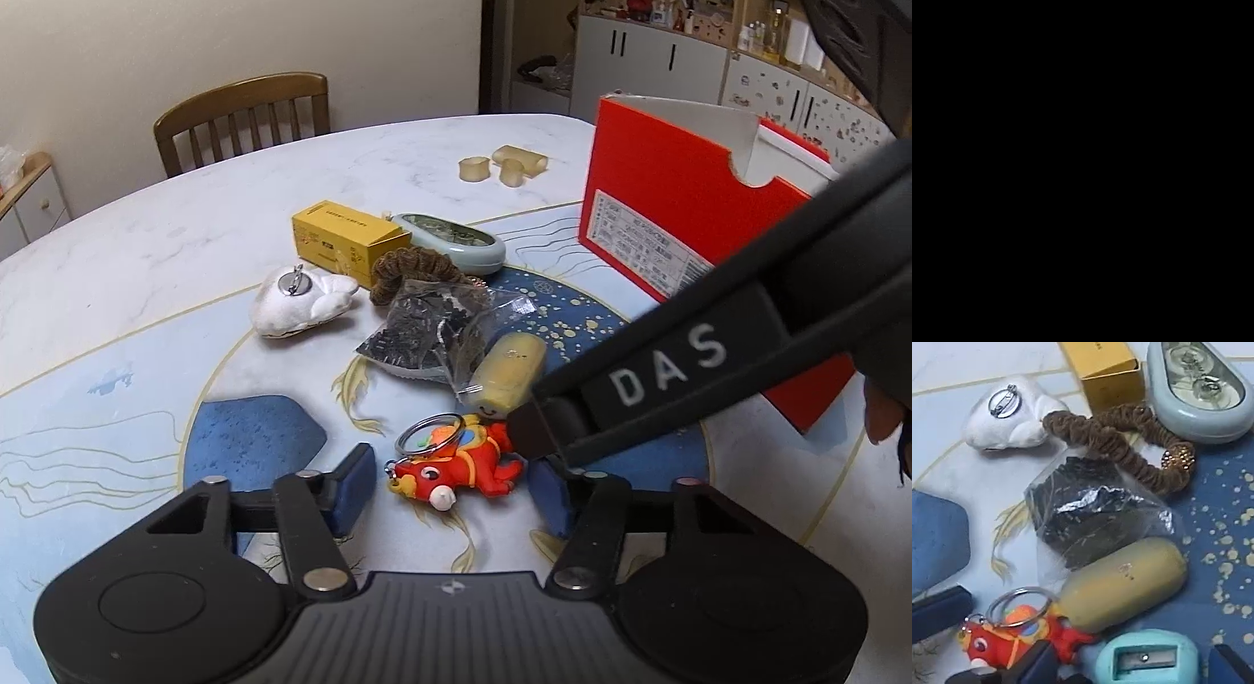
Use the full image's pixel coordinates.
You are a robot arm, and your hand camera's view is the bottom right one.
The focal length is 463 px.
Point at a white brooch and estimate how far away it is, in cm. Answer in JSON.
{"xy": [1012, 419], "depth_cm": 23.1}
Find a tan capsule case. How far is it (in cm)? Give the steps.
Position in the image: (1124, 584)
Edge pixels: (1059, 615), (1183, 556)
Apparent size = √((1183 - 1059)² + (615 - 556)²) = 137 px
Actual size ≈ 5.5 cm
Distance = focal length × actual size / apparent size = 463 × 5.5 / 137 = 18.6 cm
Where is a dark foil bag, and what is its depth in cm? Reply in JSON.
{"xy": [1093, 511], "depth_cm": 18.7}
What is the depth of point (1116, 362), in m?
0.22
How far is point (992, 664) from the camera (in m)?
0.18
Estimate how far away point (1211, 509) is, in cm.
21.0
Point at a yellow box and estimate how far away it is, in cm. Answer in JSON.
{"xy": [1097, 350], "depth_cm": 22.8}
